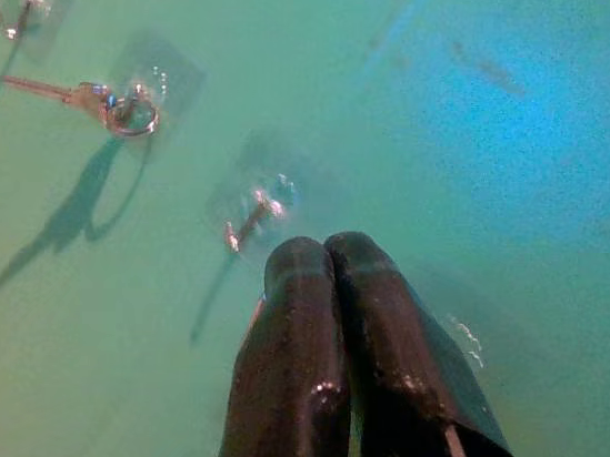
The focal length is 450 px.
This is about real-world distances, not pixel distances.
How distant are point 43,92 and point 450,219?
225mm

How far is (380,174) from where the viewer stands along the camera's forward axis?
169mm

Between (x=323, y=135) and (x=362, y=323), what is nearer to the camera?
(x=362, y=323)

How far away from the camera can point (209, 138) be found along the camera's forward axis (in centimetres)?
20.1

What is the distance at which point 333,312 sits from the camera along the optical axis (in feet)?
0.232

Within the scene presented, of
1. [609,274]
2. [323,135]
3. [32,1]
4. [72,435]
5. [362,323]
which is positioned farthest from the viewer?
[32,1]

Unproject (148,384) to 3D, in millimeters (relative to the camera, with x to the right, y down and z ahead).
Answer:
(-72, 72, 205)

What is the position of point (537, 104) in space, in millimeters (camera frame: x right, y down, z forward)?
(76, -41, 150)

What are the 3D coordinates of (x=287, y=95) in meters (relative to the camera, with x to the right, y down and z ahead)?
(-0.008, -0.055, 0.187)

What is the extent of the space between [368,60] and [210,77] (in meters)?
0.073

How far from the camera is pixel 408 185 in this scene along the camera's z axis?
0.165 m

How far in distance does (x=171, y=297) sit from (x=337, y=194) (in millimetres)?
90

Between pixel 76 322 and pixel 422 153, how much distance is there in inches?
7.34

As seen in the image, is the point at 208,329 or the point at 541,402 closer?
the point at 541,402

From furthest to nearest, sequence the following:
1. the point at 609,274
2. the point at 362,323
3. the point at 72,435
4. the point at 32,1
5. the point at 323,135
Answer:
the point at 32,1
the point at 72,435
the point at 323,135
the point at 609,274
the point at 362,323

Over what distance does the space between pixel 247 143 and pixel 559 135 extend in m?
0.117

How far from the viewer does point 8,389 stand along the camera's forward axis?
0.242 metres

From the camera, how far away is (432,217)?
6.30 inches

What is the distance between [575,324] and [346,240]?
0.093m

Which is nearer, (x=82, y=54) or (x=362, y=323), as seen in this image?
(x=362, y=323)

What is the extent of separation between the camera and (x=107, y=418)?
0.698ft

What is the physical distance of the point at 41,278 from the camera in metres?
0.238

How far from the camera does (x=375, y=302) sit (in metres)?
0.071
